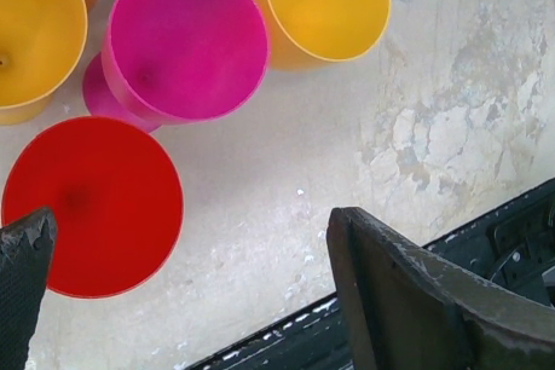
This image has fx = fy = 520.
left or right from the gripper to the red bowl at 96,172:
left
the red bowl at 96,172 offset from the jaw tips along pointing direction (cm):
10.3
